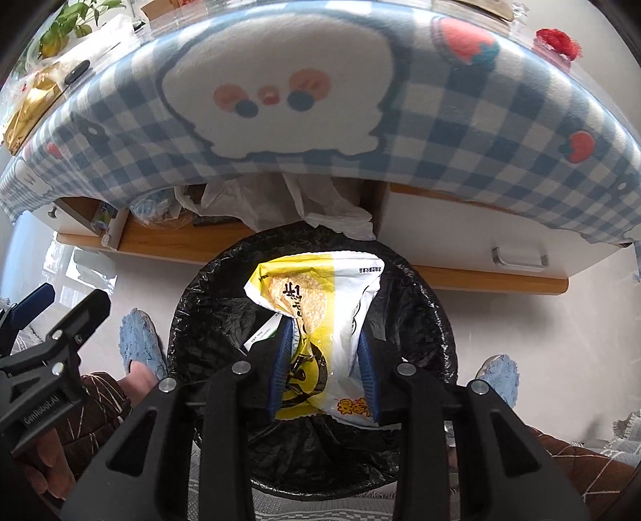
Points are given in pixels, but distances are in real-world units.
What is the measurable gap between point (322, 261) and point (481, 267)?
0.956 feet

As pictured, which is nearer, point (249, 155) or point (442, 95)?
point (442, 95)

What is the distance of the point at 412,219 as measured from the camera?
0.22 meters

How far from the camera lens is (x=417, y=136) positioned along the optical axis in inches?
3.72

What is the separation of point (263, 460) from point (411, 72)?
32.3 cm

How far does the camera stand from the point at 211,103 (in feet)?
0.28

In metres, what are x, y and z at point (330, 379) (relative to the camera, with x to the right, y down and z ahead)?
(0.001, 0.050, 0.097)

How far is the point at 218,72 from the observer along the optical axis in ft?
0.23

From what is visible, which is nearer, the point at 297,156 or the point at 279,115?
the point at 279,115

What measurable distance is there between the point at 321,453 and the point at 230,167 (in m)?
0.29

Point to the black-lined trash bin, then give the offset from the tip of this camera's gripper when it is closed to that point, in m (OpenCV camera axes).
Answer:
[424, 320], offset (0.095, 0.021, 0.095)

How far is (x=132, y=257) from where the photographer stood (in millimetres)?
523

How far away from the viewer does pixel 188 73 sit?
67mm

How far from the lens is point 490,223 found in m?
0.20

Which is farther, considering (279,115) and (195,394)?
(279,115)

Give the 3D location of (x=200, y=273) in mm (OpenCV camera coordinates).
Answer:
(-130, 12, 232)

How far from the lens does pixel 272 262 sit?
0.12 metres

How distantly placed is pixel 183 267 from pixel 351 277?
519 millimetres
